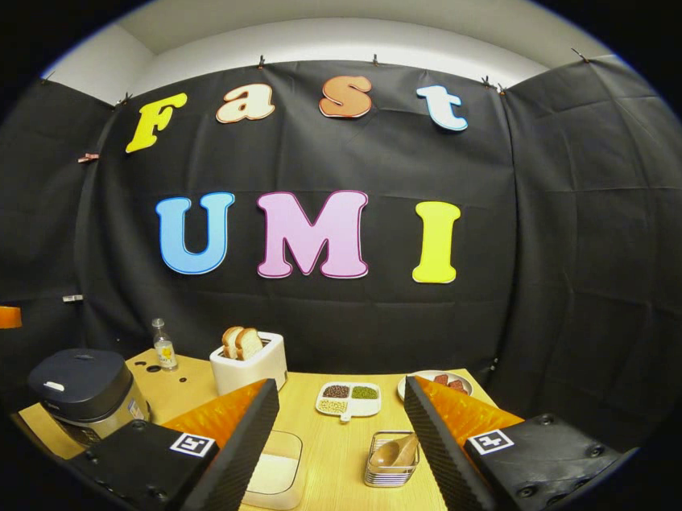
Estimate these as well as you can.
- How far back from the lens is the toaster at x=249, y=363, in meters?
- approximately 0.477 m
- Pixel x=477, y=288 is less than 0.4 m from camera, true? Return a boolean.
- false
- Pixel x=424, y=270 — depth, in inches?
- approximately 32.8 in
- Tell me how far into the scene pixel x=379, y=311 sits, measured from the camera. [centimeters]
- approximately 81.7 cm
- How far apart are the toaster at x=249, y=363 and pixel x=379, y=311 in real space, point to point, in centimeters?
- approximately 46.9 cm
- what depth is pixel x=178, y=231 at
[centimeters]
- approximately 77.6 cm
